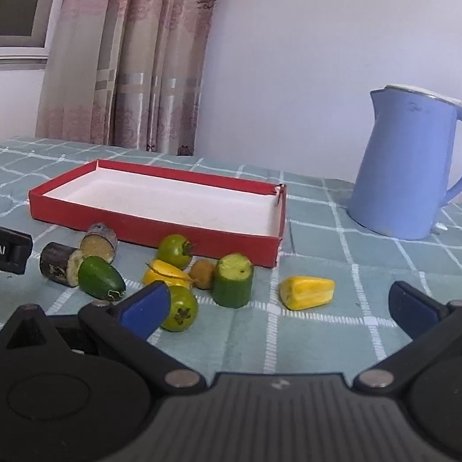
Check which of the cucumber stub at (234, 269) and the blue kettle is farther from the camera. blue kettle
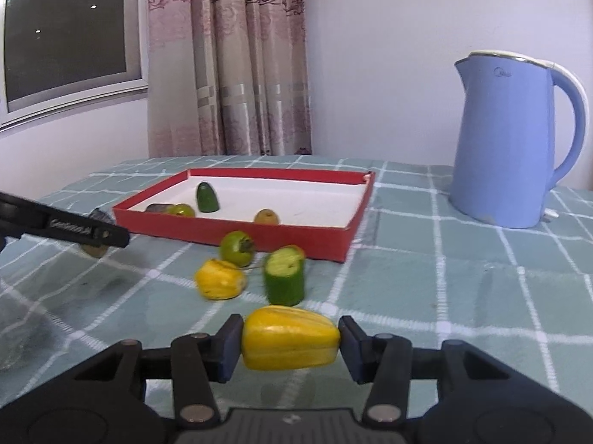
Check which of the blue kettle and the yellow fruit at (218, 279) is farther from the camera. blue kettle
